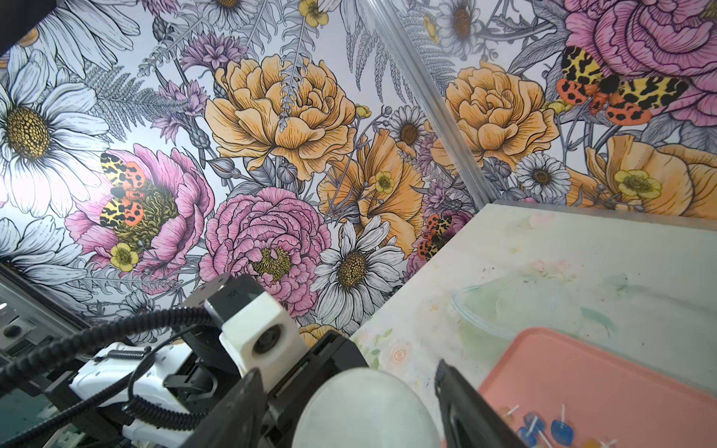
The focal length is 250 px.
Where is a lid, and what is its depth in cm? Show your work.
Pixel: (364, 407)
Endpoints: (304, 407), (425, 407)
Size in pixels = 425 - 304 = 121 px
True size ~ 4.8 cm
Depth = focal length * true size / size in pixels = 250 * 4.8 / 121 = 9.9 cm
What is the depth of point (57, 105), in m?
0.503
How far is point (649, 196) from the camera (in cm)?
43.6
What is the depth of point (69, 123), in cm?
51.4
